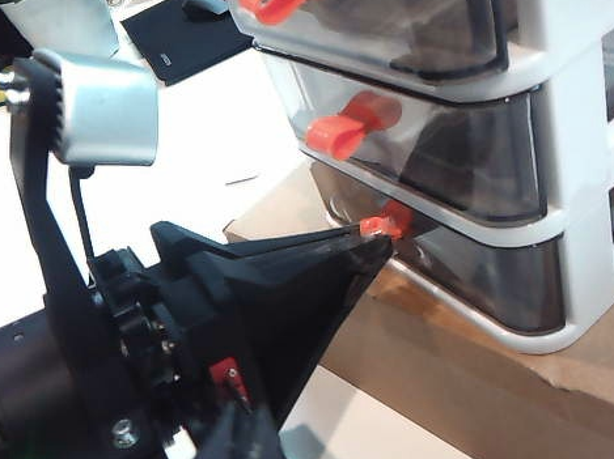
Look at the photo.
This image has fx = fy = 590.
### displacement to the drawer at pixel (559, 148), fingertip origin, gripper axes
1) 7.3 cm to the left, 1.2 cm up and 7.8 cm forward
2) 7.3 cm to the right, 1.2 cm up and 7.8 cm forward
2)

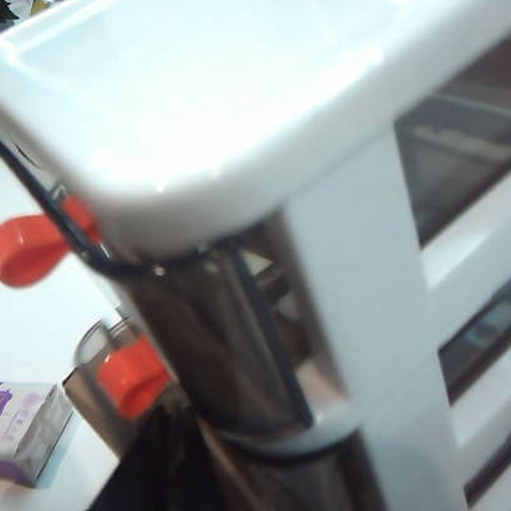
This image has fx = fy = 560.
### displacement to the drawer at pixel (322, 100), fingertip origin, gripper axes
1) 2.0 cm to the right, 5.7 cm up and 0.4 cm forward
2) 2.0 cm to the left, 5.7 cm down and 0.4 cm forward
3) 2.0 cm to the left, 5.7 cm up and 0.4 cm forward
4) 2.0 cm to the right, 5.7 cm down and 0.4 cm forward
1)

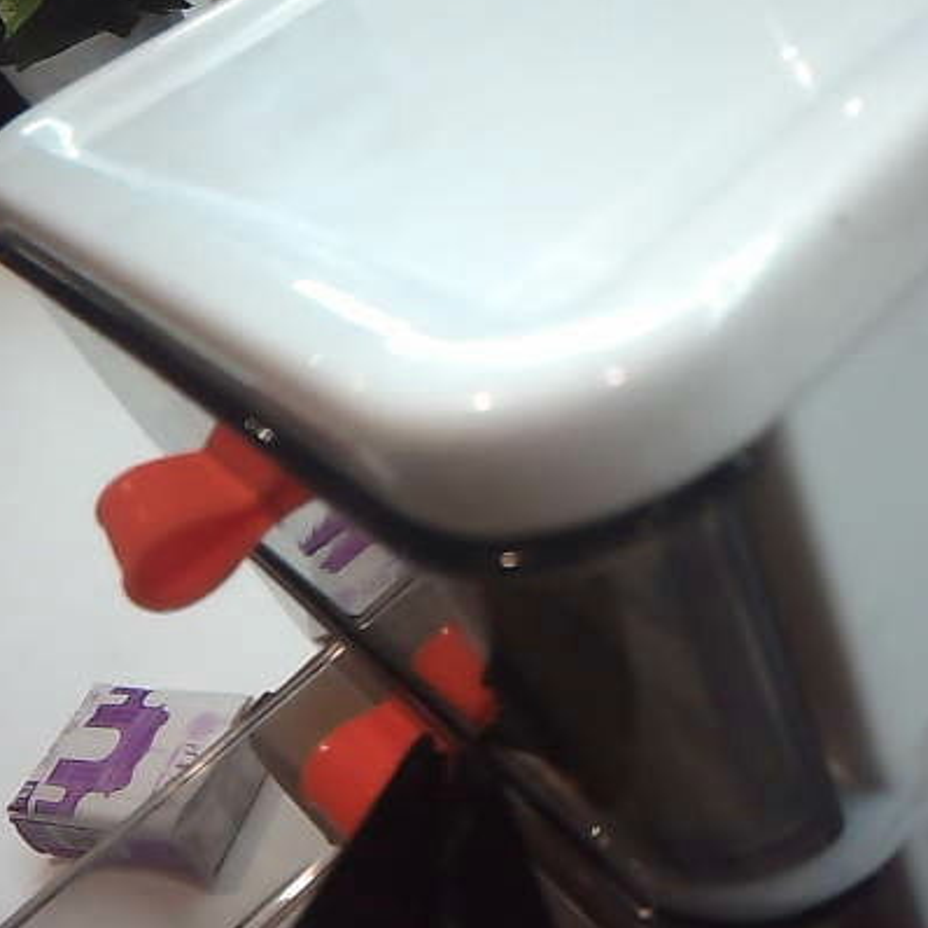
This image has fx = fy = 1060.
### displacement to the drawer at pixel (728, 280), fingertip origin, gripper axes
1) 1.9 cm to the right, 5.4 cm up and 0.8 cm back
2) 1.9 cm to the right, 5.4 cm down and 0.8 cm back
1)

